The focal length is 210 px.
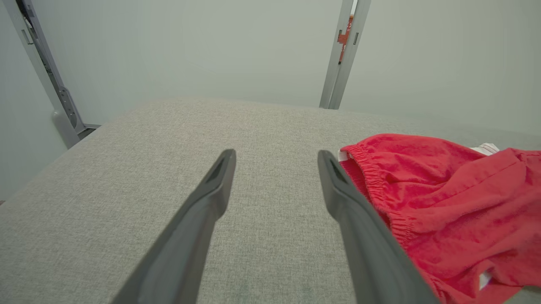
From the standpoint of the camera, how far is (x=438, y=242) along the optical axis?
0.18 meters

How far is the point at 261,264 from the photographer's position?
17.4cm

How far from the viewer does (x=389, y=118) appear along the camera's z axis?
43.7 centimetres

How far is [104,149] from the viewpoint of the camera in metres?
0.29

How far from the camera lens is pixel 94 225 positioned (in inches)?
7.44

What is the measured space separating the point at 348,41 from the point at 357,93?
0.600 feet

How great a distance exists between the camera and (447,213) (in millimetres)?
175

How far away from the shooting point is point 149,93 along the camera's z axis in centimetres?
76.2

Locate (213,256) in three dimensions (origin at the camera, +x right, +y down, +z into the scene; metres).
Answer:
(-0.050, 0.097, 0.176)

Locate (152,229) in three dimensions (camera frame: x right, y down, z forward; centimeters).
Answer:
(-11.2, 8.0, 19.1)

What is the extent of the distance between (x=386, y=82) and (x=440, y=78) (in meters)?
0.18

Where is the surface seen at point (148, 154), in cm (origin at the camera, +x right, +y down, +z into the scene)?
(-16.7, 1.3, 27.7)

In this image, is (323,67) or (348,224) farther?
(323,67)

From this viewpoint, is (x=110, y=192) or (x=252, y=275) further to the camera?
(x=110, y=192)

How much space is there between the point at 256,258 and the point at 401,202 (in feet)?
0.50

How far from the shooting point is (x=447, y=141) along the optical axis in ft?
0.90

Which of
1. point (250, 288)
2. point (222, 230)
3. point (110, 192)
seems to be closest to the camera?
point (250, 288)

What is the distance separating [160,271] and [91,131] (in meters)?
1.12

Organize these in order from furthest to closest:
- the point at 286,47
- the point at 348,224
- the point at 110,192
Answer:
1. the point at 286,47
2. the point at 110,192
3. the point at 348,224

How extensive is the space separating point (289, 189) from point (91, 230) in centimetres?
19.9

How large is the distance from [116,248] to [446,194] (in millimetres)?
323

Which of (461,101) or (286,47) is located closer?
(286,47)

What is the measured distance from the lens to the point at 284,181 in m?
0.25
